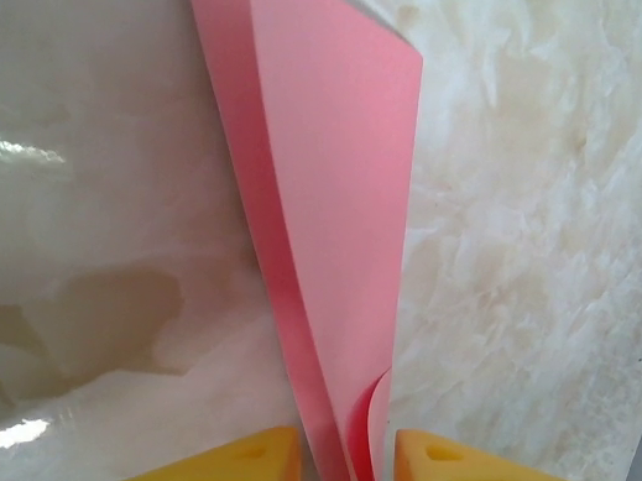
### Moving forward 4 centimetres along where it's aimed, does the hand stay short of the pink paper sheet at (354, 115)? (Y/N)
Y

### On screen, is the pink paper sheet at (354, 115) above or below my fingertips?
above

